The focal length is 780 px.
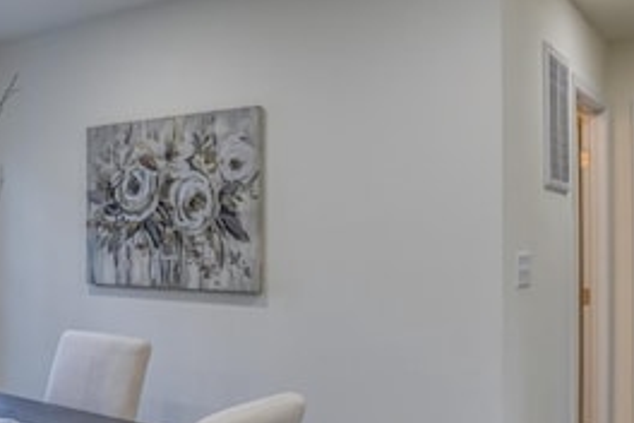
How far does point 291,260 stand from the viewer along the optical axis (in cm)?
315

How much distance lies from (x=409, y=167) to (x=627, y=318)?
2159mm

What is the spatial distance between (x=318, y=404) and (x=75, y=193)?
165 centimetres

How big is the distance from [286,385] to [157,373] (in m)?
0.67

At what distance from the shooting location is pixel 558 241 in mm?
3515

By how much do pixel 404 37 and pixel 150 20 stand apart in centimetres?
128

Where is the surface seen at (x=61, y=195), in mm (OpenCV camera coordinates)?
(-1313, -82, 3863)

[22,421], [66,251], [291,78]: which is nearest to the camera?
[22,421]

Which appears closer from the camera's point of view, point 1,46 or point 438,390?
point 438,390

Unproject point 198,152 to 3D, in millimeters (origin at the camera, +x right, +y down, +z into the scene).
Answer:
(-524, -255, 3371)

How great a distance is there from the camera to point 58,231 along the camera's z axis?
3866 millimetres

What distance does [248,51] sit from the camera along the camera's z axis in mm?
3290

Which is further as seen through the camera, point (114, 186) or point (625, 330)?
point (625, 330)

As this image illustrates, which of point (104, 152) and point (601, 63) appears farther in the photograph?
point (601, 63)

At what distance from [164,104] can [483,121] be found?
1447 mm

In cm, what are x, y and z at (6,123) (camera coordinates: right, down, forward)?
(-172, -49, 413)

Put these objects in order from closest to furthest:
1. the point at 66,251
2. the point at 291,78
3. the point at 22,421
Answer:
the point at 22,421 < the point at 291,78 < the point at 66,251

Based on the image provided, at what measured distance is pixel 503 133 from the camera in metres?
2.78

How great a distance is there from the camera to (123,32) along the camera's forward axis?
367cm

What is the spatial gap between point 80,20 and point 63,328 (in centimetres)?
155

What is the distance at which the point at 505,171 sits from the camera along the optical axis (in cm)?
279

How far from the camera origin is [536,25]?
3.21 meters

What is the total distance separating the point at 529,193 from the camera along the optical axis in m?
3.08
